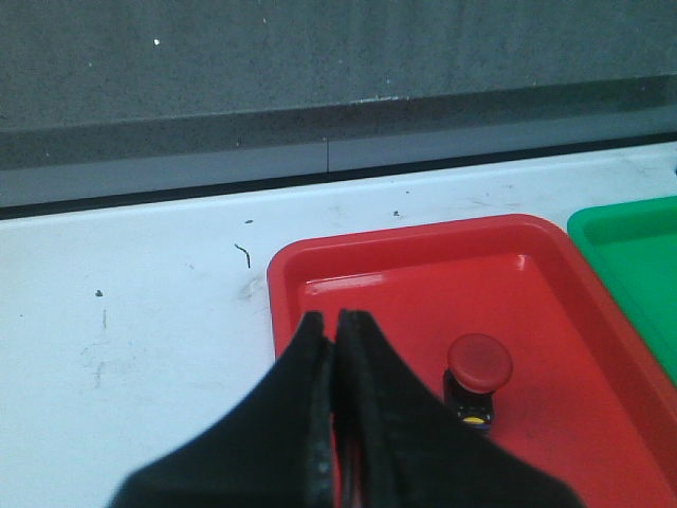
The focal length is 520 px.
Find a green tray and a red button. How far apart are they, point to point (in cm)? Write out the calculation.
Green tray: at (626, 240), depth ≈ 49.5 cm
Red button: at (480, 362), depth ≈ 31.0 cm
Difference across the image ≈ 20.0 cm
Depth difference = 49.5 - 31.0 = 18.5 cm
Distance = √(difference across the image² + depth difference²) = √(20.0² + 18.5²) = 27.2 cm
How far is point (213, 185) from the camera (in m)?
0.552
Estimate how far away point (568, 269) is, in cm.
43.5
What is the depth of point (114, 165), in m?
0.509
